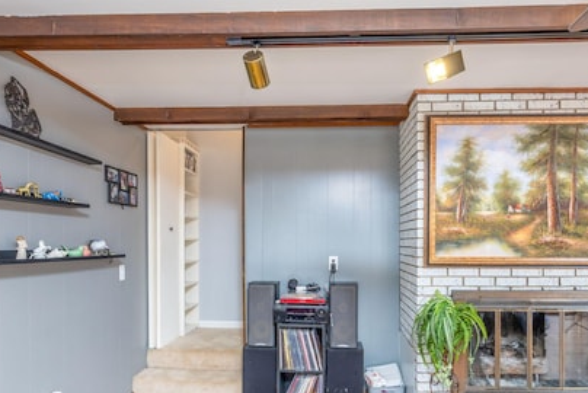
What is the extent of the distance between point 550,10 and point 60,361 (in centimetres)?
318

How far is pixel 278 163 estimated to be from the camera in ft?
12.1

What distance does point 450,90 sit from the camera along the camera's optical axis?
2.96 m

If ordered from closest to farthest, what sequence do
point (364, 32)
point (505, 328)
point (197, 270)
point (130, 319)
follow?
1. point (364, 32)
2. point (505, 328)
3. point (130, 319)
4. point (197, 270)

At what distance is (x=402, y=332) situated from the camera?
3.31 m

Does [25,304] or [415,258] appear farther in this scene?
[415,258]

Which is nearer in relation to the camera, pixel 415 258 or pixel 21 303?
pixel 21 303

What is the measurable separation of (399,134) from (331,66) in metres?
1.27

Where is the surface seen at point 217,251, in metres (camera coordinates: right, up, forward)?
(-0.85, -0.62, 4.63)

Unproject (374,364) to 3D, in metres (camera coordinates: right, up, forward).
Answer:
(0.70, -1.46, 3.49)

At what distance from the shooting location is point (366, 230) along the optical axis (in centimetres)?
359

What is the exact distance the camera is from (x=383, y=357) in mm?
3481

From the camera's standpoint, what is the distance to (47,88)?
8.47 feet

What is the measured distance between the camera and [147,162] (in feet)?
12.6

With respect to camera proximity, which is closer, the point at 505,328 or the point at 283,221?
the point at 505,328

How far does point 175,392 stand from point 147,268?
3.61 ft

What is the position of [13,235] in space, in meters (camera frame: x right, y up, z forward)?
(-1.47, -0.21, 2.19)

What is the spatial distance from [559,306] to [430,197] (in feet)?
3.74

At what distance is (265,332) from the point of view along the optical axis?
10.6 feet

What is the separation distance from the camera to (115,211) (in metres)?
3.25

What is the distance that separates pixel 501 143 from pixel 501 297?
1.05 metres

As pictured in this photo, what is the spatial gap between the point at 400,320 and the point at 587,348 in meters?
1.29

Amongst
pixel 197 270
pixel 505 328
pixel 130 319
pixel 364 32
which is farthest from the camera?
pixel 197 270
